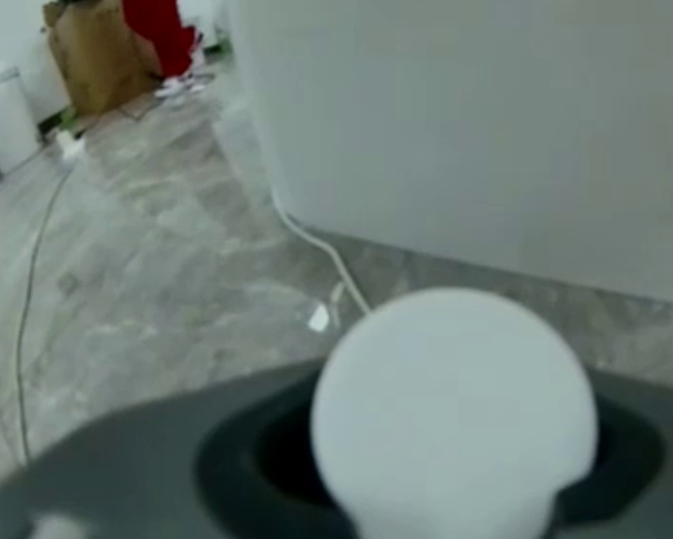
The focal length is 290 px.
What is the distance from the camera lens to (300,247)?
39.5 cm

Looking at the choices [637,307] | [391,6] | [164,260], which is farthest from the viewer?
[164,260]

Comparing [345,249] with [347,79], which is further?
[345,249]

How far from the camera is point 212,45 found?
2347 millimetres

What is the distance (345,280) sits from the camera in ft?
1.122

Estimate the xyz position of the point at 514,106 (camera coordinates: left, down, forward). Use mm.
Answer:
(-131, -124, 169)

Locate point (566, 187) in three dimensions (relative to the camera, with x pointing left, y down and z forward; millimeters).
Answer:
(-197, -66, 191)

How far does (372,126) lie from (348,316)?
0.195 meters

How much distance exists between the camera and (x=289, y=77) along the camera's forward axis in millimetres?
261

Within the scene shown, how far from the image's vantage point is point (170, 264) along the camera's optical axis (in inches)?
16.71

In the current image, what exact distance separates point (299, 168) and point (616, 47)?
34.1 centimetres

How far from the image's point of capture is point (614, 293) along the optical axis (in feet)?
0.787

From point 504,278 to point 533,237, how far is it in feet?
0.216

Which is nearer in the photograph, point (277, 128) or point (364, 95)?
point (364, 95)

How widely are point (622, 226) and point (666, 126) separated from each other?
107mm

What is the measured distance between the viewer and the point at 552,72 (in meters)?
0.134

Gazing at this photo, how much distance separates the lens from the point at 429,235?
0.319 meters

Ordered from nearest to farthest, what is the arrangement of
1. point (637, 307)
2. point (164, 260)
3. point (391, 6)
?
point (391, 6)
point (637, 307)
point (164, 260)

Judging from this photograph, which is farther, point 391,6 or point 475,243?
point 475,243

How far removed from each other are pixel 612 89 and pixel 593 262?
0.187m

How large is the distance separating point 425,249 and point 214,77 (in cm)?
167.1

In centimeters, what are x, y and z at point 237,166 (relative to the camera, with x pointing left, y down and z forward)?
(21.1, -20.2, 58.8)

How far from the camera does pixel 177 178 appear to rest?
0.609 meters
